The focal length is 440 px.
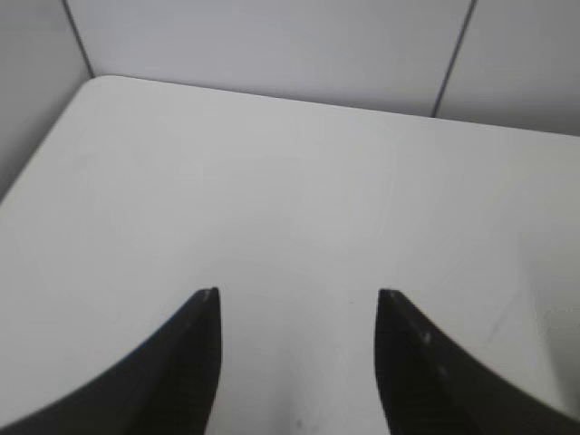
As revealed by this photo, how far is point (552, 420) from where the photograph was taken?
0.213 ft

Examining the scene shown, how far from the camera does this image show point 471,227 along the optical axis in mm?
378

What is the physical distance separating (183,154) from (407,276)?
0.222 meters

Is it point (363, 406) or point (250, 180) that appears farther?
point (250, 180)

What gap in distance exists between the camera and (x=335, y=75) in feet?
1.612

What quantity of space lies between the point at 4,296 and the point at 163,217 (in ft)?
0.392

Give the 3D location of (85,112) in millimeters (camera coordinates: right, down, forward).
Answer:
(-196, -86, 431)

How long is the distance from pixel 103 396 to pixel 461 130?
1.463 ft

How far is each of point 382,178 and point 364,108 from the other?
0.447ft

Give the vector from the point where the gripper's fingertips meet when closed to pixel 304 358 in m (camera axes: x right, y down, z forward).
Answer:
(0.007, 0.069, 0.179)

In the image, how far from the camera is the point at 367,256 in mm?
352

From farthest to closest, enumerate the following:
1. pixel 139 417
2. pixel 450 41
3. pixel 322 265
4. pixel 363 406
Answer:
1. pixel 450 41
2. pixel 322 265
3. pixel 363 406
4. pixel 139 417

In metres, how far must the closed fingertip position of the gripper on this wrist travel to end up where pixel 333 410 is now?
0.188

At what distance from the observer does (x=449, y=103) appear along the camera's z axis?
1.661 ft

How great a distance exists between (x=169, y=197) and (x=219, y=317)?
0.904 feet

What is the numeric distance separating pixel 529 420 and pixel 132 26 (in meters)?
0.497

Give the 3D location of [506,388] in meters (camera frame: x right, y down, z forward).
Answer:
(0.036, 0.031, 0.075)

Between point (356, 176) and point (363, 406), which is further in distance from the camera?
point (356, 176)

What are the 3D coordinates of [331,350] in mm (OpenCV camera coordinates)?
(28, 100, 303)

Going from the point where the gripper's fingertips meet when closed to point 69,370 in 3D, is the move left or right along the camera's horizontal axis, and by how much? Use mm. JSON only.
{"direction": "left", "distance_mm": 142}

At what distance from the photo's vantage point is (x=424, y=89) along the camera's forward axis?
491 mm

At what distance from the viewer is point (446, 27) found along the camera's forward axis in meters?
0.443

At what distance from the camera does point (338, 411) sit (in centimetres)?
28.0

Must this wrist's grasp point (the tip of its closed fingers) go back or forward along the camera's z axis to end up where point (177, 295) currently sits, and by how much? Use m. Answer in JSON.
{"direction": "forward", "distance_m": 0.201}

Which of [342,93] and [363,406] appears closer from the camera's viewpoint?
[363,406]

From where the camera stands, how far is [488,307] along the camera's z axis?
33.1 cm

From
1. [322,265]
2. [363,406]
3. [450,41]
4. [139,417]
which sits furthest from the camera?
[450,41]
